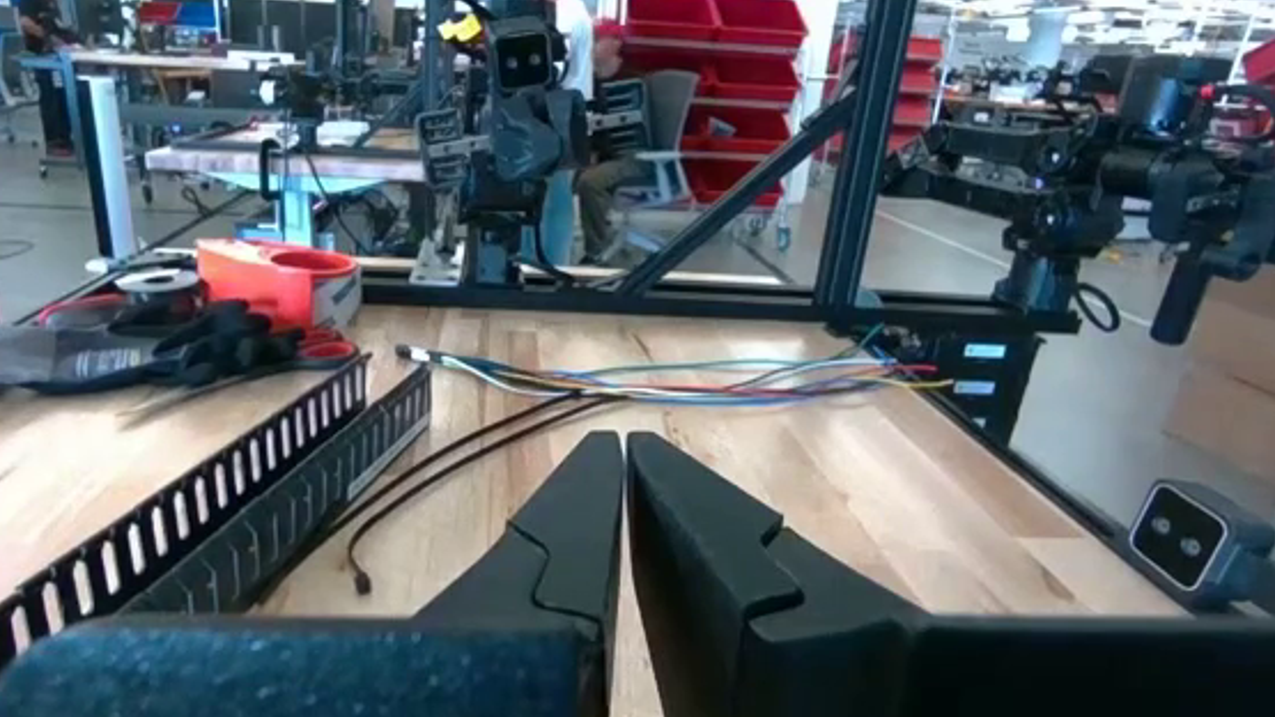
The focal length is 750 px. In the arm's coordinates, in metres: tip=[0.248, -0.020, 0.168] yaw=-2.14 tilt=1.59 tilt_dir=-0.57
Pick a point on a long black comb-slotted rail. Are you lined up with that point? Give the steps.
Long black comb-slotted rail: pixel (120, 559)
Going straight down, the gripper lands: below the image
Gap right in the image ≈ -0.188 m
Gap up in the image ≈ 0.168 m
Image right, in the arm's axes = (cos(yaw), sin(yaw)) = (cos(-2.14), sin(-2.14)) = (-0.539, -0.842)
Image up, in the arm's axes = (-sin(yaw), cos(yaw)) = (0.842, -0.539)
Move = gap right × image right + gap up × image up = -0.188 × (-0.539, -0.842) + 0.168 × (0.842, -0.539) = (0.243, 0.068) m
Target = tip + move = (0.248, -0.020) + (0.243, 0.068) = (0.491, 0.048) m
Length of the move = √(0.243² + 0.068²) = 0.252 m
Lined up (within 0.02 m)? 0.252 ≥ 0.02, so no
